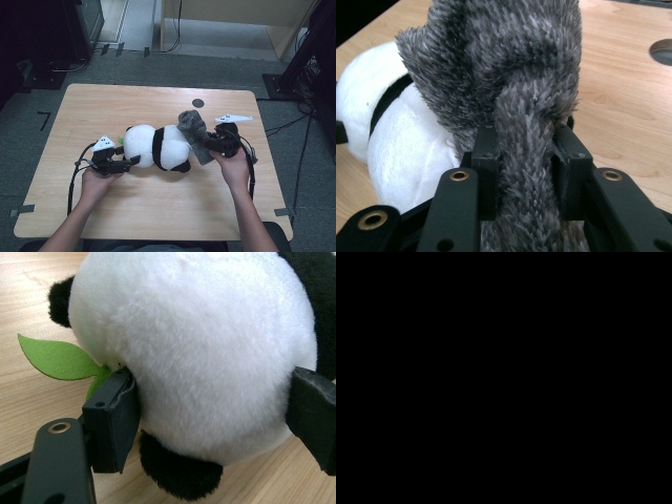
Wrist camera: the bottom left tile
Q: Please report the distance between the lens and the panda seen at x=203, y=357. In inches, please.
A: 3.5 in
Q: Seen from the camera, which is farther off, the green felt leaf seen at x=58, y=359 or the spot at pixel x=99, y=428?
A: the green felt leaf seen at x=58, y=359
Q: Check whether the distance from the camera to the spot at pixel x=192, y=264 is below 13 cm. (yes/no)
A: yes
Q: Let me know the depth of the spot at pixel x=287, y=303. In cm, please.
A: 8.3 cm
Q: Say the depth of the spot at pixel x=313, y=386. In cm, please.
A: 7.1 cm
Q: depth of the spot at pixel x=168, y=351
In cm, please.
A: 8.5 cm
